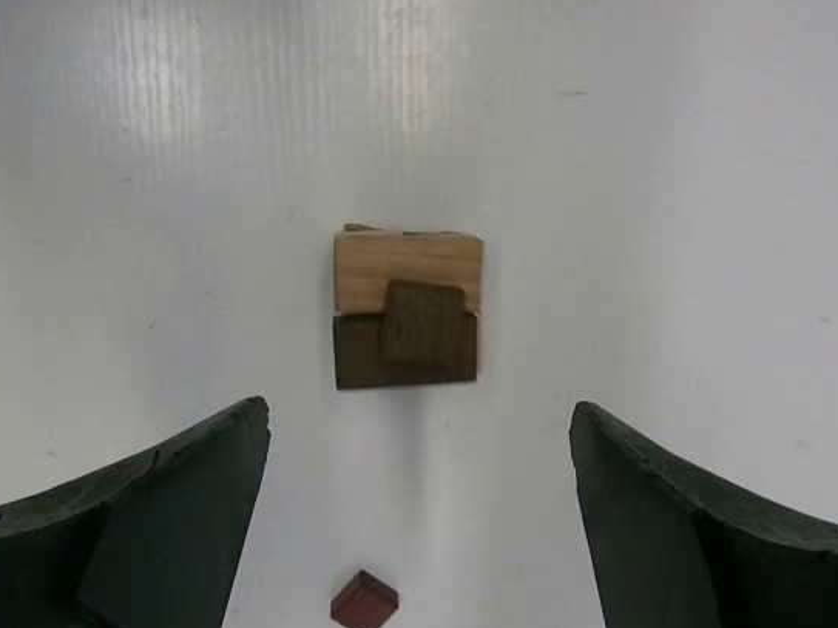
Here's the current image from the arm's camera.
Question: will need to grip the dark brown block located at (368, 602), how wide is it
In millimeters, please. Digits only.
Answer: 31

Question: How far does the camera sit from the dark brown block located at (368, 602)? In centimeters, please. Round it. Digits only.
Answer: 35

